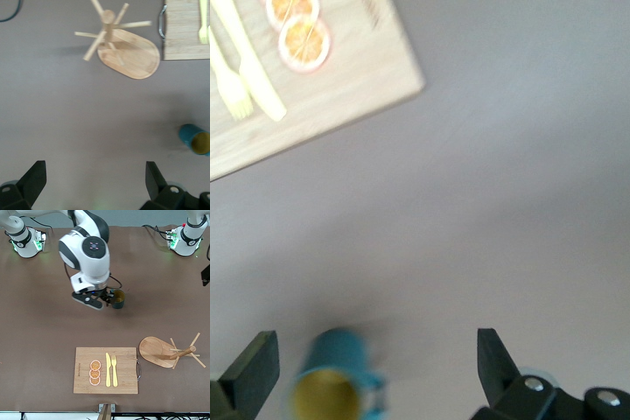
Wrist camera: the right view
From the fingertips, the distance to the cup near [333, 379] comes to 10.5 in.
